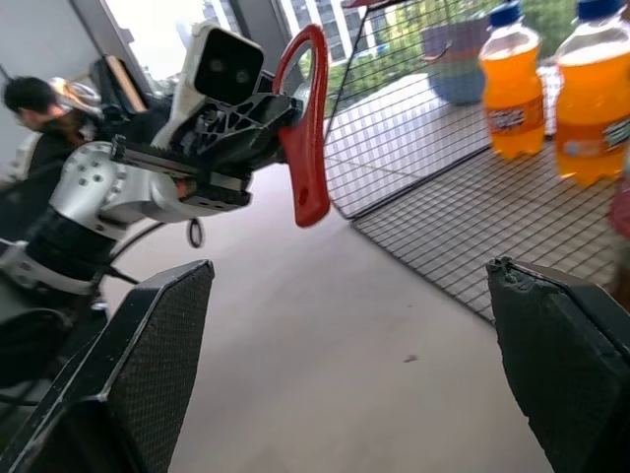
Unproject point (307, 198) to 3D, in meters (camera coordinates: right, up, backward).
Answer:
(-0.002, 0.014, -0.151)

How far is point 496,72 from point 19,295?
1.561ft

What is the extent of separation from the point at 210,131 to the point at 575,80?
300 millimetres

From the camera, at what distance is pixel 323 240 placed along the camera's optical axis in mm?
431

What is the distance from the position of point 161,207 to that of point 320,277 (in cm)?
16.6

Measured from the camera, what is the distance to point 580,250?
0.299 m

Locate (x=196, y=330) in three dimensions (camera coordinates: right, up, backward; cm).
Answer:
(-2.6, -2.2, -8.8)

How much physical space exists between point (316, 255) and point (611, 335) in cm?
35.2

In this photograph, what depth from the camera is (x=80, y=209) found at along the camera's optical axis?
0.937ft

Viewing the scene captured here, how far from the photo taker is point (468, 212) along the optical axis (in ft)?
1.270

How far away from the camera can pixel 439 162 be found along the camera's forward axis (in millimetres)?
490

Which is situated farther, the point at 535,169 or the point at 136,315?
the point at 535,169

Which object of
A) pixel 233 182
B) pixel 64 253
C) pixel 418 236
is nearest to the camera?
pixel 233 182

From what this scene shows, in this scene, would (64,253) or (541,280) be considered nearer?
(541,280)

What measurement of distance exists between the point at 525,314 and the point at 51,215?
316 mm

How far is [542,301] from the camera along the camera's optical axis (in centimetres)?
7.4

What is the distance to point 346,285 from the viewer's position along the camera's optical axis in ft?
1.171

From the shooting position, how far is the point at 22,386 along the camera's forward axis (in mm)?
296

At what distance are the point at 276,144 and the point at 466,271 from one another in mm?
207

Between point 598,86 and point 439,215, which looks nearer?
point 598,86

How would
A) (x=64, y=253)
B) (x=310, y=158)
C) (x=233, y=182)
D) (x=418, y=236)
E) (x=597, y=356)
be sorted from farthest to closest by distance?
(x=418, y=236) > (x=64, y=253) > (x=233, y=182) > (x=310, y=158) > (x=597, y=356)

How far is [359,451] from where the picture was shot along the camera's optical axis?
0.225 meters

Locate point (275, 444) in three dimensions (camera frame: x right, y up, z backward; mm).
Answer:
(-23, -133, -246)
